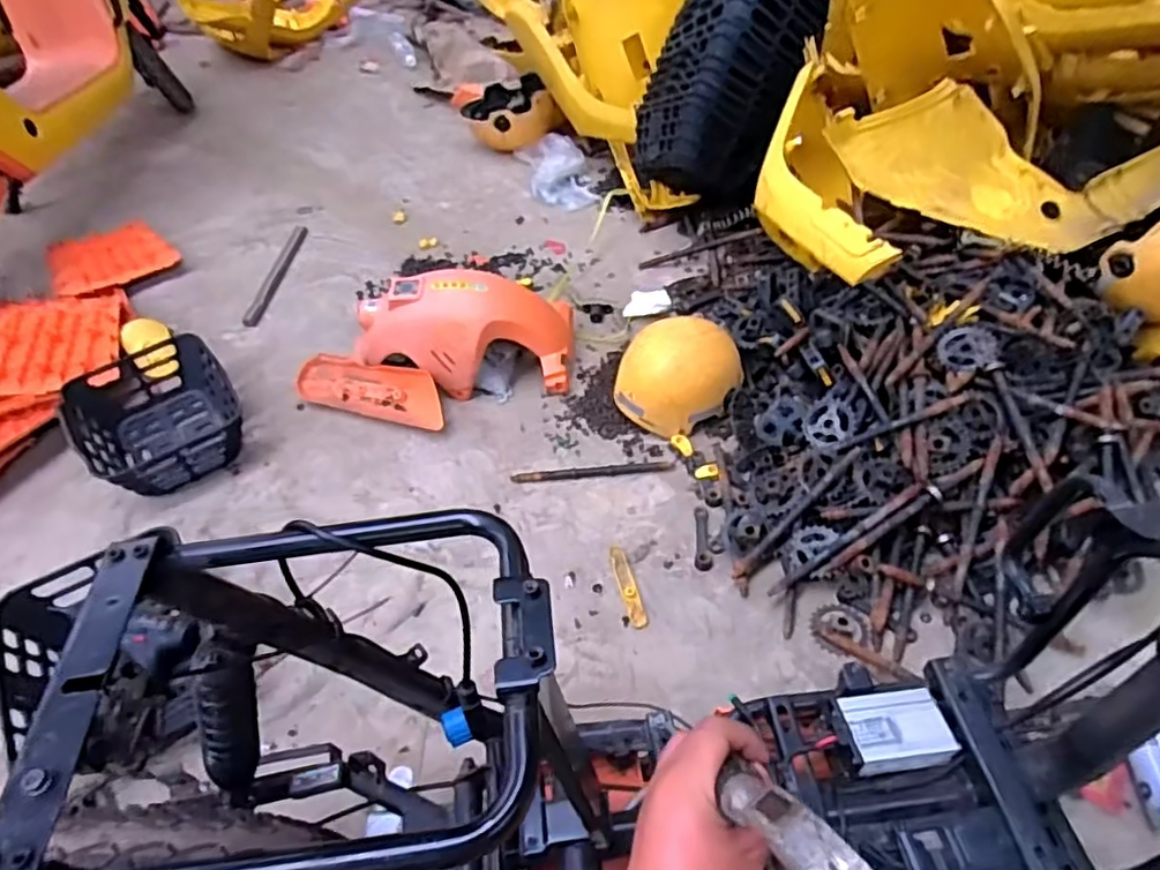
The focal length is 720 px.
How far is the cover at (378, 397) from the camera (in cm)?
145.6
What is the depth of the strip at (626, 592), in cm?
114.9
